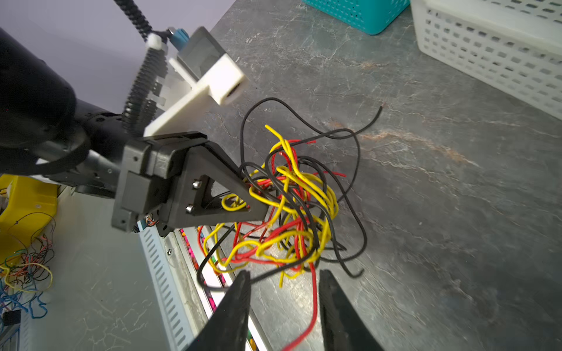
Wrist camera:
in gripper frame, up/down to the white slotted basket seen at (502, 29), in cm? Digits only. Positive means up. -> 10.7
Check the distance from my fingertips to the teal basket seen at (369, 15). I need it in cm. Digits only. -> 32.2
What's the forward offset of the white slotted basket seen at (502, 29) from the fingertips along the tool axis, in cm? Digits only. -> 10.3
The white slotted basket seen at (502, 29) on the left side of the tool? -> nope
